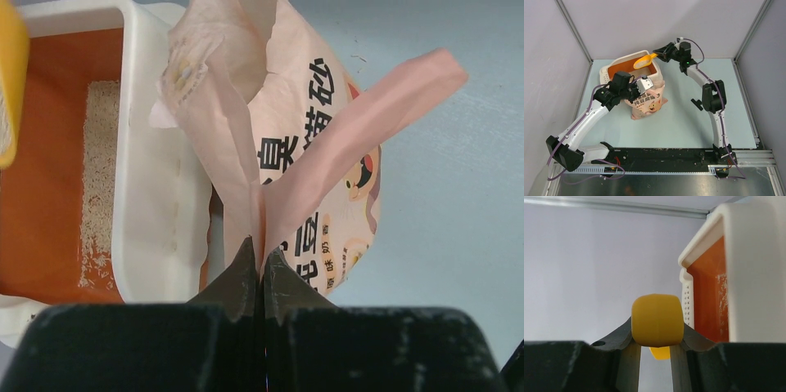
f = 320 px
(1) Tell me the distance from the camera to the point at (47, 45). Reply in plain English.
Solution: The point at (47, 45) is at a depth of 36.4cm.
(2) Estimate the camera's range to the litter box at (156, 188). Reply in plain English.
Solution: The camera sees the litter box at (156, 188) at a depth of 27.7cm.
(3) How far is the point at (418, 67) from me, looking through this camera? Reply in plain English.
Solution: Along the camera's viewing axis, the point at (418, 67) is 9.4cm out.
